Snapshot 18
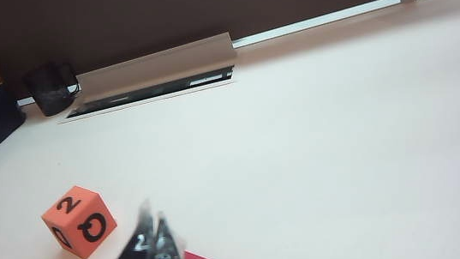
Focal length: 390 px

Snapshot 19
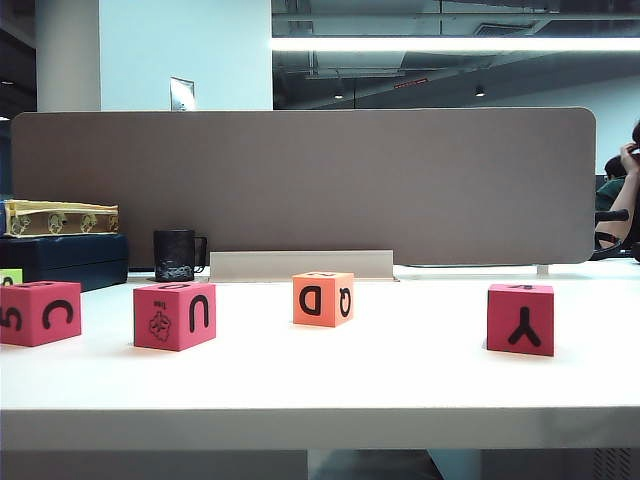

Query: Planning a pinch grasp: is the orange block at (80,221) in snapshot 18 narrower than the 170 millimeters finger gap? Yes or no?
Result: Yes
